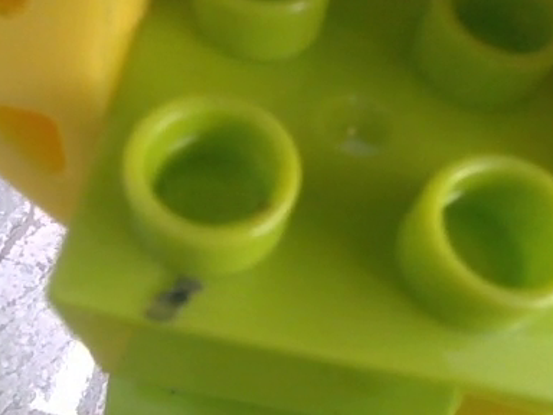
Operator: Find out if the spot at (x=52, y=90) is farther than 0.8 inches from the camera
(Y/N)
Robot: Y
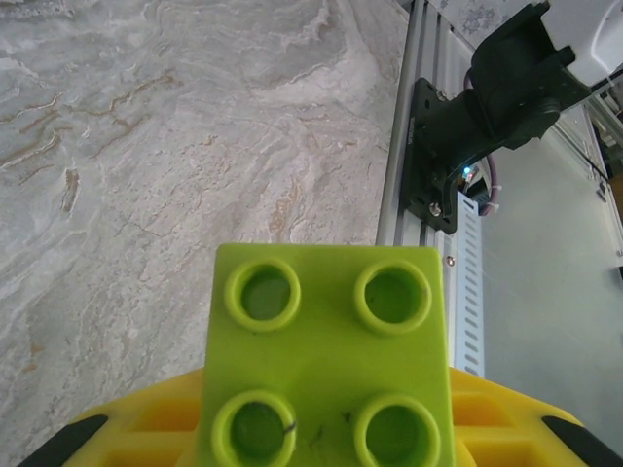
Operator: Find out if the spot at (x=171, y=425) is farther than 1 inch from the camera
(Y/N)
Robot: Y
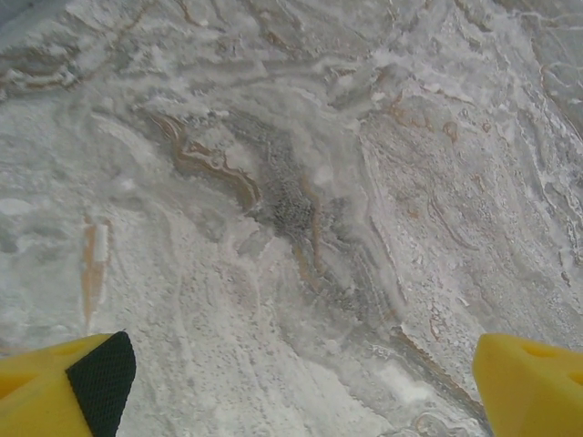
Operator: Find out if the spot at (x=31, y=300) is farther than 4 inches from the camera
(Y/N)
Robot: Y
